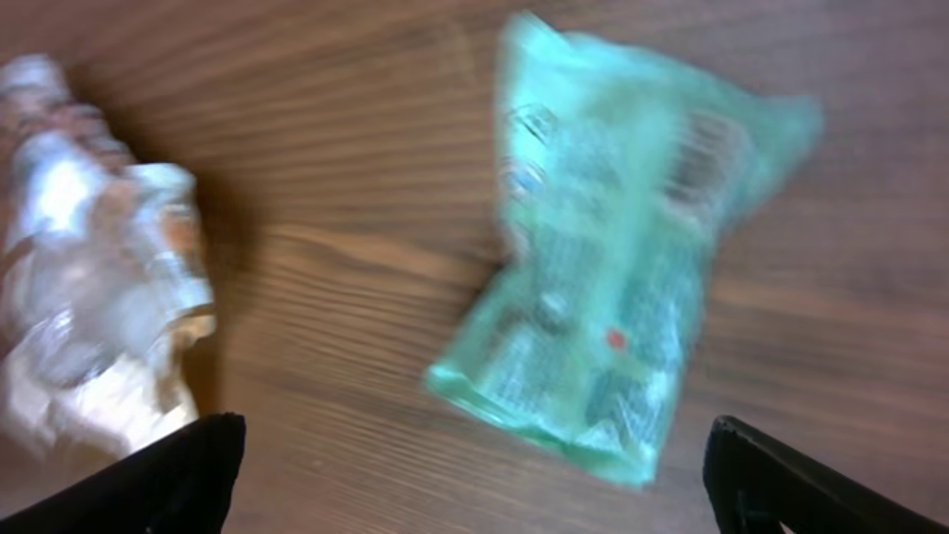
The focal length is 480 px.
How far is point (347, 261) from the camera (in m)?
0.207
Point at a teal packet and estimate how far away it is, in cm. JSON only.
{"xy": [623, 254], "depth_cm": 15.5}
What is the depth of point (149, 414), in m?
0.243
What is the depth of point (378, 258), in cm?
20.1
